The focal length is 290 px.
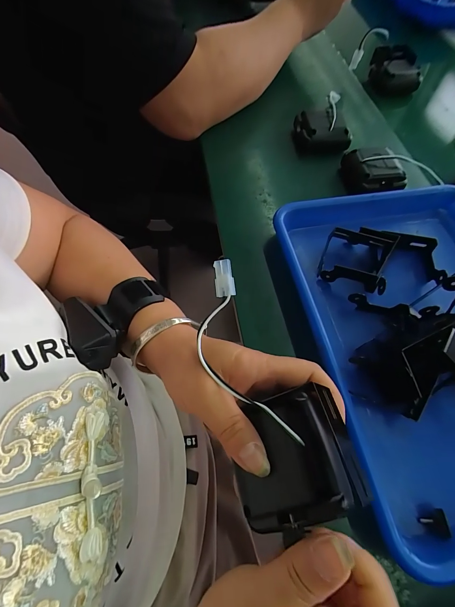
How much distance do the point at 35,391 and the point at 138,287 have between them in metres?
0.108

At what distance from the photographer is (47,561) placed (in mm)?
147

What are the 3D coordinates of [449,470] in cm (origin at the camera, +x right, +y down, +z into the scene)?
(17.8, 13.4, 23.3)

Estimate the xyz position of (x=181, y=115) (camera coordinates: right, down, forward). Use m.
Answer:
(-0.060, -0.244, 0.377)

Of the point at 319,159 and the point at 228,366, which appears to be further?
the point at 319,159

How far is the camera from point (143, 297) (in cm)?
23.9

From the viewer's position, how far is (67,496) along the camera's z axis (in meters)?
0.167

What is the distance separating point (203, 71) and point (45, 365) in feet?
1.200

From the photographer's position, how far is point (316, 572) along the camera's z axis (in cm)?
13.1

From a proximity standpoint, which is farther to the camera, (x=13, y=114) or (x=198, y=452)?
(x=13, y=114)

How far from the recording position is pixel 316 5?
423 mm

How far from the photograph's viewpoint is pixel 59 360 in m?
0.177

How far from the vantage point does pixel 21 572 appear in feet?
0.451

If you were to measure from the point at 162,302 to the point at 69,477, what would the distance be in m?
0.132

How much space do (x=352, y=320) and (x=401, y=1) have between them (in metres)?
0.773

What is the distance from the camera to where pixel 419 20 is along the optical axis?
2.002 ft

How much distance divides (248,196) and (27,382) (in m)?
0.304

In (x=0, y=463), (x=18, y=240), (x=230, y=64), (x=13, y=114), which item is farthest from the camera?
(x=13, y=114)

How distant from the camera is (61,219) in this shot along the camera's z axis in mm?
273

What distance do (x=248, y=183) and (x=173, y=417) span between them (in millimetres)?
302

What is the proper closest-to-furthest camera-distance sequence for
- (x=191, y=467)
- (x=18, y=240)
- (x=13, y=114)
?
(x=18, y=240)
(x=191, y=467)
(x=13, y=114)

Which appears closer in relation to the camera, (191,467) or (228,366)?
(228,366)

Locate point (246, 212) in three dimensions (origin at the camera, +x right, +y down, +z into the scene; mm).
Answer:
(23, -111, 355)
